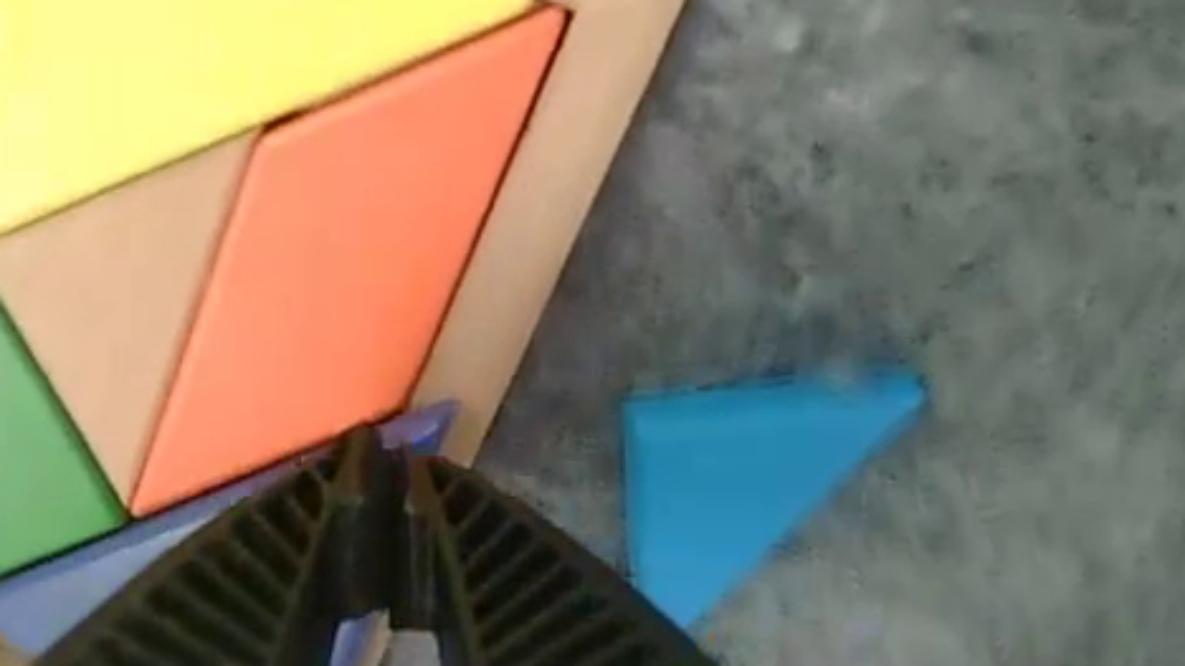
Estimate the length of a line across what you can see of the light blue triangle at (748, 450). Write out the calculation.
Actual span ~ 2.0 cm
Opposite edges: (691, 391), (806, 512)
Span in the image = sqrt((806 - 691)**2 + (512 - 391)**2) = 167 px
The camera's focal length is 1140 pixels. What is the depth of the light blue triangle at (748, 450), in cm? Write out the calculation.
Distance = focal length * actual span / span in the image = 1140 * 2.0 / 167 = 13.7 cm
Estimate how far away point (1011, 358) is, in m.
0.140
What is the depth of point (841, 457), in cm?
13.7
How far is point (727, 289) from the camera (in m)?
0.137
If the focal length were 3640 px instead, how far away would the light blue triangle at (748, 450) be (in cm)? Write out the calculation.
Distance = focal length * actual span / span in the image = 3640 * 2.0 / 167 = 43.6 cm
